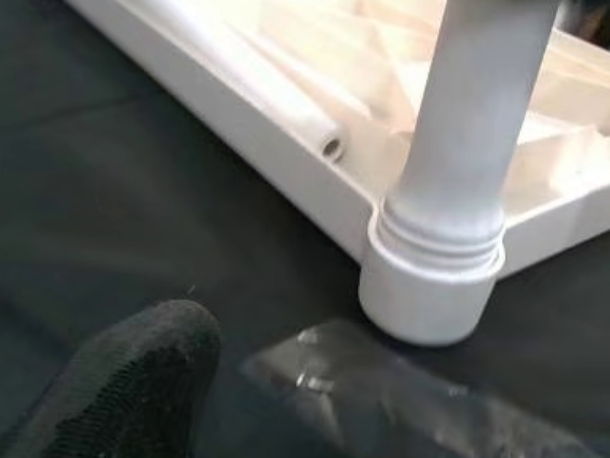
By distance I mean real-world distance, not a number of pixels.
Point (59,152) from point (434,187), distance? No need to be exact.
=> 8 in
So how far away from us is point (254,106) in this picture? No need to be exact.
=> 14 in
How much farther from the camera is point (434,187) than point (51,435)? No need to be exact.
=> 7 in
